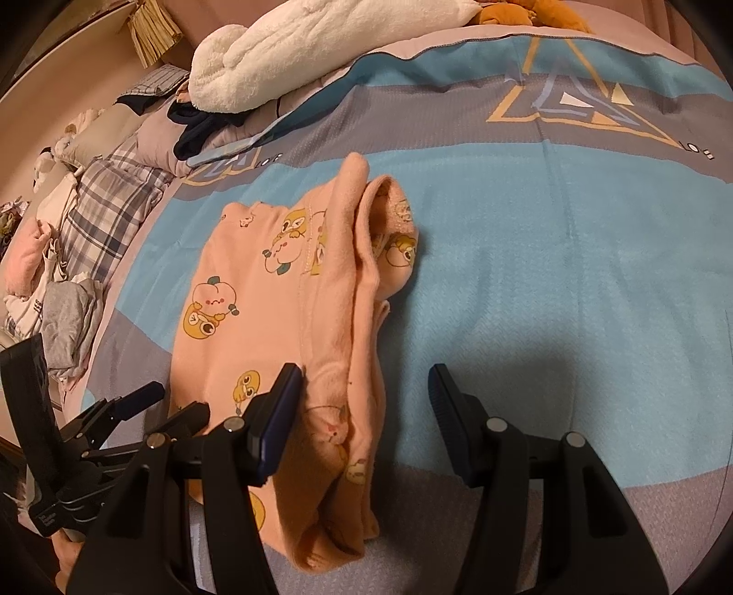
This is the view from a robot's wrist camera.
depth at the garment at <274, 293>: 0.165 meters
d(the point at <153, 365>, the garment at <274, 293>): 0.202 meters
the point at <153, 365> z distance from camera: 0.235 meters
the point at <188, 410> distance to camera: 0.143 meters
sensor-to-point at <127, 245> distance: 0.559 meters
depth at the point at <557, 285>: 0.129 meters
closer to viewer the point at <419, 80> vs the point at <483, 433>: the point at <483, 433>
